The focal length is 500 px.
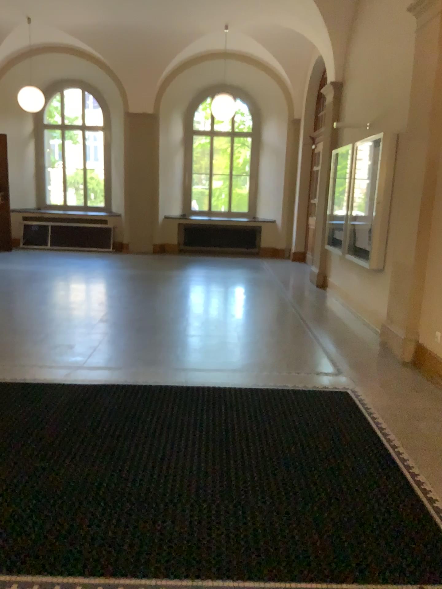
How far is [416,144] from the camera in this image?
175 inches

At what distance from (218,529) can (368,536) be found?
67cm

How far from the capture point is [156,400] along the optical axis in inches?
141

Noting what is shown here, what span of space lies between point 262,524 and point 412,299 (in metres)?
2.83

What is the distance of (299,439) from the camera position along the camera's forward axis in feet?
10.1

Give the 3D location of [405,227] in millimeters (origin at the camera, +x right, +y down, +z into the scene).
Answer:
(1729, -563, 4625)

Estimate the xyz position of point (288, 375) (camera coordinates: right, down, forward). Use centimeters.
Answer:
(57, 73, 416)

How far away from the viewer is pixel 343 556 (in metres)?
2.08

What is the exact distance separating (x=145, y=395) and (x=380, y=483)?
1755mm

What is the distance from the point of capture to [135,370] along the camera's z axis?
4148mm

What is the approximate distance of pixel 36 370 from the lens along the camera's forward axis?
4.06 metres

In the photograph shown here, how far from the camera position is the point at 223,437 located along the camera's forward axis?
306 cm

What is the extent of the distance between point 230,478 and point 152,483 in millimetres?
410

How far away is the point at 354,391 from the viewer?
3.87 meters

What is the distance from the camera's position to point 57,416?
3.27 meters

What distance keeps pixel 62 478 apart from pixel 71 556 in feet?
1.92

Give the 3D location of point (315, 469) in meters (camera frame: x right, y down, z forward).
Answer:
(0.53, 1.00, 2.74)

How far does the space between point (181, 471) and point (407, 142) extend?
144 inches
